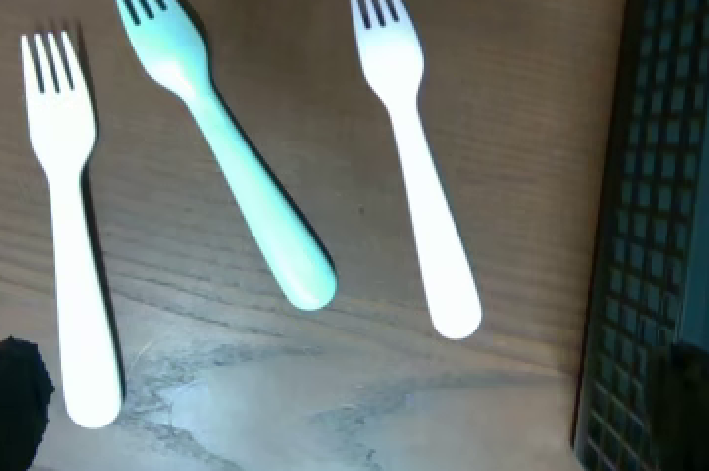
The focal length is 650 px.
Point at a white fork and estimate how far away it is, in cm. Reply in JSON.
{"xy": [60, 117], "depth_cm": 26.1}
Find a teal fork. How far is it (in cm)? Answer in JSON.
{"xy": [165, 38], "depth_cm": 25.8}
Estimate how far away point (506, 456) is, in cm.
28.3
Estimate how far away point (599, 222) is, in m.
0.28
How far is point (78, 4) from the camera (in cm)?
26.5
